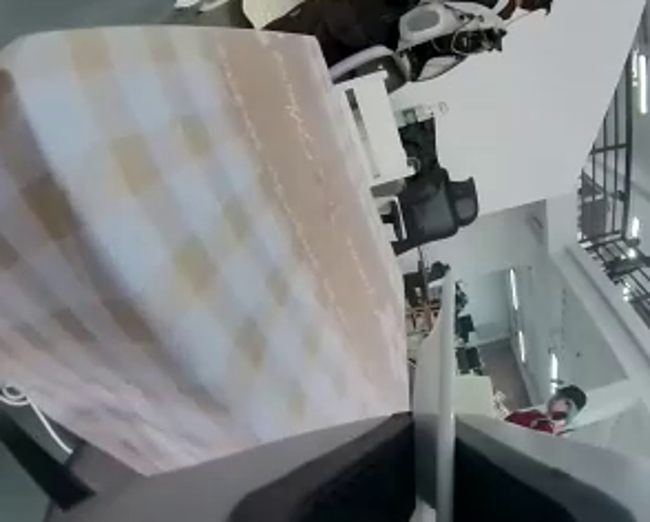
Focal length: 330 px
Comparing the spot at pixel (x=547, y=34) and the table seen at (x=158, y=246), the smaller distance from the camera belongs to the table seen at (x=158, y=246).
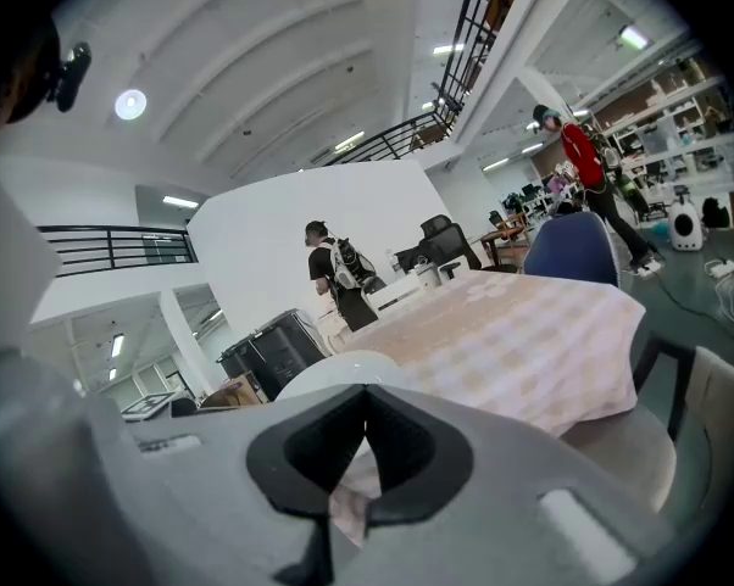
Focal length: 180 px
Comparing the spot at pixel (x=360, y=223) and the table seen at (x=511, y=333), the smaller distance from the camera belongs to the table seen at (x=511, y=333).
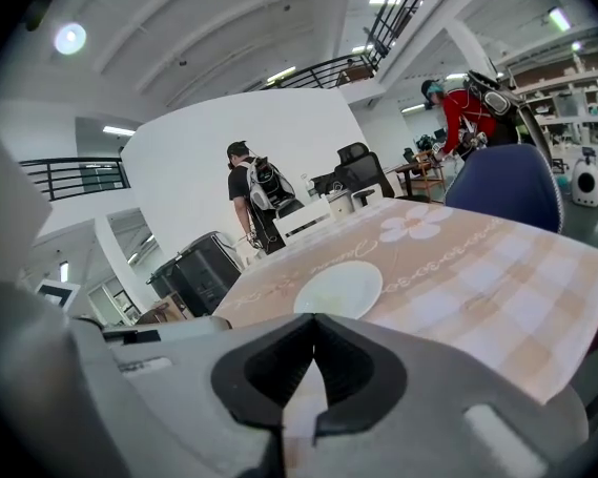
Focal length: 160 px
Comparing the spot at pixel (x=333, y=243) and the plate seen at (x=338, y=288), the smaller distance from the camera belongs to the plate seen at (x=338, y=288).
